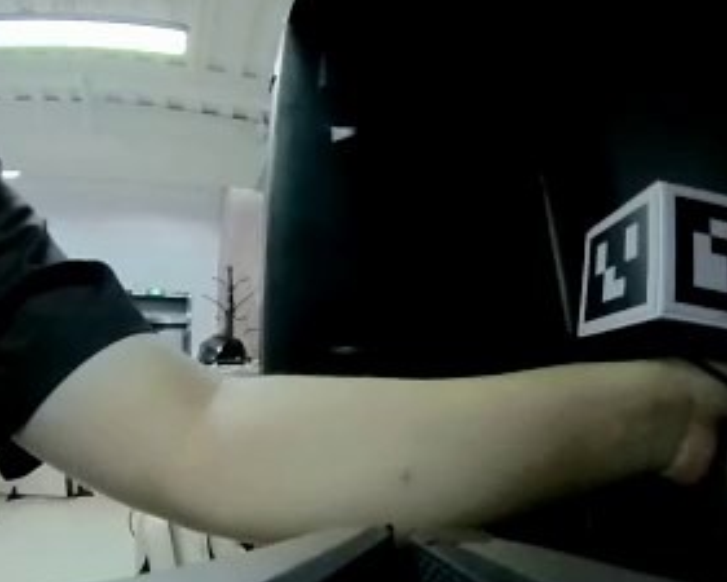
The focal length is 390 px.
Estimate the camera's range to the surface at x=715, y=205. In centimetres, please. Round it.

Approx. 13 centimetres.

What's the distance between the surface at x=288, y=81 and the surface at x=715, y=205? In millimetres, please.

Approx. 346 millimetres.

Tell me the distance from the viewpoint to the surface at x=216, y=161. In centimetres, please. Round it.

Approx. 286 centimetres.

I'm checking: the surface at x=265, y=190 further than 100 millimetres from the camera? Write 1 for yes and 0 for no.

1

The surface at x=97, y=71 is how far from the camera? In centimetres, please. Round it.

Approx. 219 centimetres.

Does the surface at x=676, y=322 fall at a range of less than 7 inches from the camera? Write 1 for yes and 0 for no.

1

